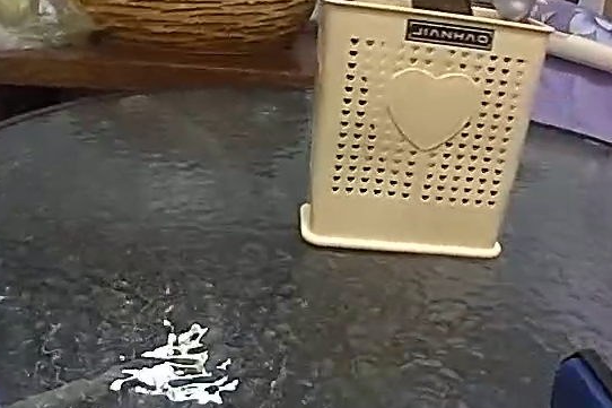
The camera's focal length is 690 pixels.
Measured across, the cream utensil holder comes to 13.4 centimeters.
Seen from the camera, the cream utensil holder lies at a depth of 40.7 centimeters.
